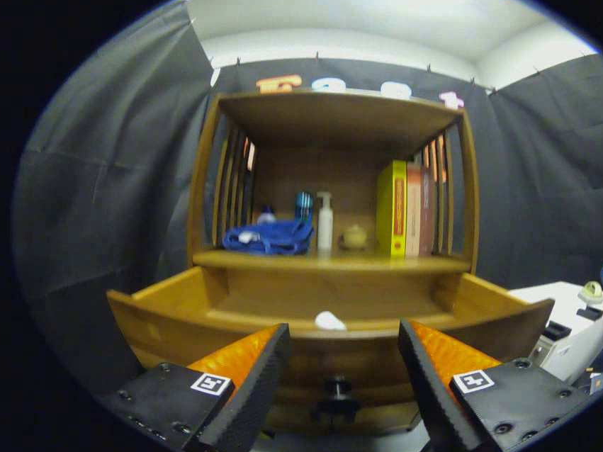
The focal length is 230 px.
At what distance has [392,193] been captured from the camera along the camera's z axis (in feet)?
1.850

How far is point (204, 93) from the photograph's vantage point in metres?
1.197

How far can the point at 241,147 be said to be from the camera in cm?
63.4

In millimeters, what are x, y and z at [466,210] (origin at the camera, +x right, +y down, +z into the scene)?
(324, -41, 377)

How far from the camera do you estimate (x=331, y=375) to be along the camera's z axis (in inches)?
6.36

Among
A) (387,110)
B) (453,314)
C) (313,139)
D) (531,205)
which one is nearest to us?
(453,314)

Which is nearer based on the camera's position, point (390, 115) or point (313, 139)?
point (390, 115)

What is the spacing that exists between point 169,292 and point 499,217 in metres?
1.536

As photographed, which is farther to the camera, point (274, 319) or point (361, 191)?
point (361, 191)

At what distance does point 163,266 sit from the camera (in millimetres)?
951

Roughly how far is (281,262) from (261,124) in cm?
43.3

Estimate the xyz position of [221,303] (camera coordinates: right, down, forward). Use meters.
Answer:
(-0.182, 0.189, 0.463)

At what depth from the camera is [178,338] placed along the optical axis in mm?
172

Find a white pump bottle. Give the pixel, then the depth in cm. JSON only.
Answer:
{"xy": [324, 221], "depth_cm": 70.5}

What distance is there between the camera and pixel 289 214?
2.497 ft

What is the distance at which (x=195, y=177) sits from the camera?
42.7 centimetres

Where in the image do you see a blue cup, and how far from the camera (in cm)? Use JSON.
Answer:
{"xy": [303, 202], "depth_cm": 69.5}

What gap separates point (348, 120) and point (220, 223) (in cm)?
43.7

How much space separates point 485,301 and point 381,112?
503mm

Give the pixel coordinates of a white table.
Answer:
(564, 298)

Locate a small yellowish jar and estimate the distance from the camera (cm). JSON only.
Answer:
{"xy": [355, 236], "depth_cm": 65.2}

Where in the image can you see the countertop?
(340, 260)
